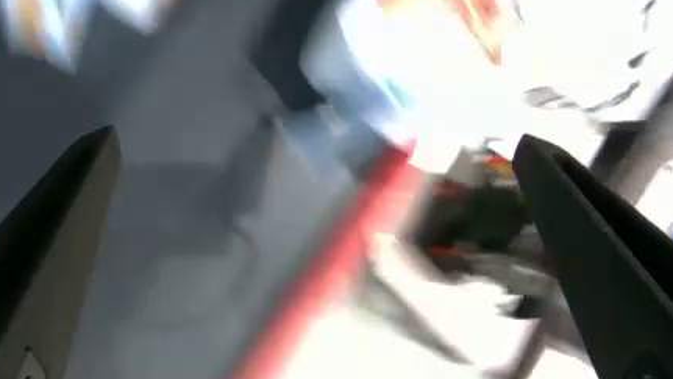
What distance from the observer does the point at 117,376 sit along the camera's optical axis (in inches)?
10.95

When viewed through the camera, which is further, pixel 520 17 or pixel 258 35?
pixel 258 35

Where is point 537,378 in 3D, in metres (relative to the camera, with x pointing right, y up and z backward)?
(0.144, -0.136, -0.392)

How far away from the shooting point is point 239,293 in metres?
0.29

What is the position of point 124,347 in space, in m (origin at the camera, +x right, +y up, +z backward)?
(-0.119, -0.088, -0.278)

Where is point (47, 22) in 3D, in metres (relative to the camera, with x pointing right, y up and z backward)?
(-0.157, 0.091, -0.262)

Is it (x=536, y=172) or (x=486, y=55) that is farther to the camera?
(x=486, y=55)

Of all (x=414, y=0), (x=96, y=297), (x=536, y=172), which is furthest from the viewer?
(x=96, y=297)

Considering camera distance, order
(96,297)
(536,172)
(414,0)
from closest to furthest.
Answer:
(536,172) → (414,0) → (96,297)

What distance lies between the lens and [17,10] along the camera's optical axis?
0.26 m

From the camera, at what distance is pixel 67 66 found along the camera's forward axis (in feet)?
0.87

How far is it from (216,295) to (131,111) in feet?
0.37

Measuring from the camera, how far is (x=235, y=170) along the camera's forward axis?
28.3 cm

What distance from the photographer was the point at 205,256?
0.28m

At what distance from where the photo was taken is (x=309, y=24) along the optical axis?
286mm

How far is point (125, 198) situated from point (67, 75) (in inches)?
2.96

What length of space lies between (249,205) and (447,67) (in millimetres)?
141

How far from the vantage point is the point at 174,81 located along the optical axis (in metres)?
0.28

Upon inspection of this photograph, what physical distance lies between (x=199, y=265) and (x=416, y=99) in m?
0.16

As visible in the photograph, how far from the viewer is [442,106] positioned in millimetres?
201

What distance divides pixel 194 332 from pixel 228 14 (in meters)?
0.18

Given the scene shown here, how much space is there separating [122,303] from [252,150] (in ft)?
0.37

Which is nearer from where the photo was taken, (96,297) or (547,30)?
(547,30)
